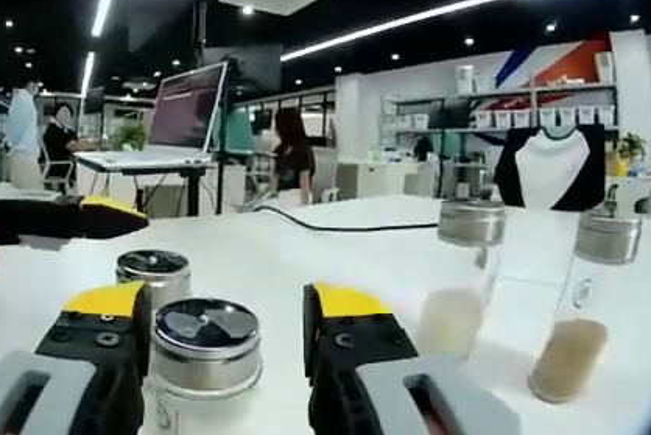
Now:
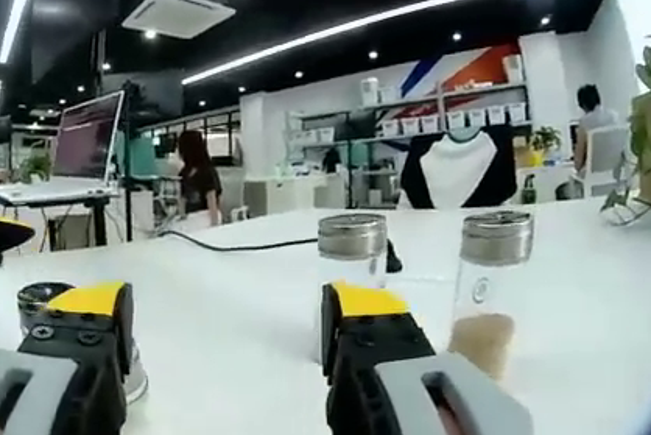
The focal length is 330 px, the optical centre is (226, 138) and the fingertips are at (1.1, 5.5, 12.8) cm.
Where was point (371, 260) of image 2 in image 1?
[483, 249]
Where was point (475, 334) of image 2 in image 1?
[573, 339]
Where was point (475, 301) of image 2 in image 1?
[575, 305]
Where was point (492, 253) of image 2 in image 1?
[604, 250]
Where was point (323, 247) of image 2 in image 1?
[443, 229]
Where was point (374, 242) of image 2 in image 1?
[494, 229]
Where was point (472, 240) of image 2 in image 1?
[588, 234]
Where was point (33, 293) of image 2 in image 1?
[134, 260]
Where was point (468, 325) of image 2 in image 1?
[566, 329]
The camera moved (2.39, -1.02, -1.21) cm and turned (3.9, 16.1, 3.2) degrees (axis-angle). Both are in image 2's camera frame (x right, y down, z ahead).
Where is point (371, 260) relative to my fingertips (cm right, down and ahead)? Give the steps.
Same point in image 1: (483, 249)
Lens distortion: too large to triangulate
Estimated depth ≈ 20.4 cm
Right of the camera ≈ 10.1 cm
Down from the camera ≈ 8.5 cm
From the fingertips = (right, down, depth) − fingertips = (10.1, 8.5, 20.4) − (1.1, 5.5, 12.8) = (9.0, 3.0, 7.6) cm
Would the fingertips close on that exact spot? no
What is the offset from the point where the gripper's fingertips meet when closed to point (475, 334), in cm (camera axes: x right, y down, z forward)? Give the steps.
Same point in image 1: (573, 339)
Lens distortion: too large to triangulate
Estimated depth ≈ 13.6 cm
Right of the camera ≈ 15.9 cm
Down from the camera ≈ 12.5 cm
From the fingertips = (right, down, depth) − fingertips = (15.9, 12.5, 13.6) − (1.1, 5.5, 12.8) = (14.8, 7.0, 0.8) cm
Would the fingertips close on that exact spot? no
